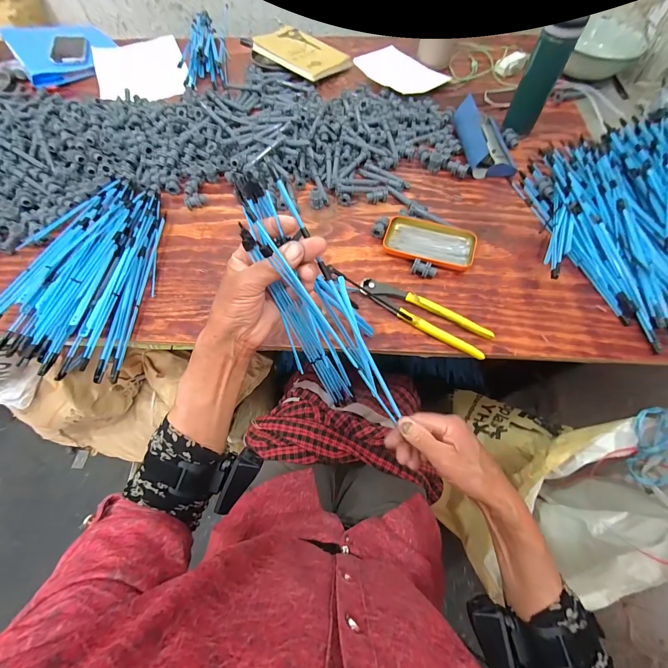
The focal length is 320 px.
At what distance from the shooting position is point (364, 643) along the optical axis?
207mm

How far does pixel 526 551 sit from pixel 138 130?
0.94 meters

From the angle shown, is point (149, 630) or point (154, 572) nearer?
point (149, 630)

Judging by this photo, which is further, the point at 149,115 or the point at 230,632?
the point at 149,115

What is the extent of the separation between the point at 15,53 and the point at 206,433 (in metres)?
1.27

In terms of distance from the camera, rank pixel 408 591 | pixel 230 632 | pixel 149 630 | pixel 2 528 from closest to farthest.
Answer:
1. pixel 149 630
2. pixel 230 632
3. pixel 408 591
4. pixel 2 528

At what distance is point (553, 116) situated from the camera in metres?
0.72

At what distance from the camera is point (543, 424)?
2.543ft

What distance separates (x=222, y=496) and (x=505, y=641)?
1.039 feet

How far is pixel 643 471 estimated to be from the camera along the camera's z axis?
53.5cm

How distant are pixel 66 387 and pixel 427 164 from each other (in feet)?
3.04

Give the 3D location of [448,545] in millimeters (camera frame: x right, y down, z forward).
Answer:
(373, 689, 1032)

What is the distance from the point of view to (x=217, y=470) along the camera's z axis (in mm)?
341

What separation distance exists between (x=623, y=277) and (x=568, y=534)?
0.45 m

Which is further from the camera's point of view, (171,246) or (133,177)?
(133,177)

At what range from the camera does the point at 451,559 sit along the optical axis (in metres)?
1.01

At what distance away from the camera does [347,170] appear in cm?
61.3

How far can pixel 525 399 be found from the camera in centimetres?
107.9

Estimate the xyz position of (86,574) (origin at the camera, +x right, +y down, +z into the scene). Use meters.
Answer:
(-0.171, 0.166, 0.218)

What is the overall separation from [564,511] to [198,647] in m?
0.67

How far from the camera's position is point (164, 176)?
24.46 inches

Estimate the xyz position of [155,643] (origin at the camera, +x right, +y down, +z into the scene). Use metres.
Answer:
(-0.101, 0.175, 0.179)

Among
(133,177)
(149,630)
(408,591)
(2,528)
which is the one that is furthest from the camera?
(2,528)
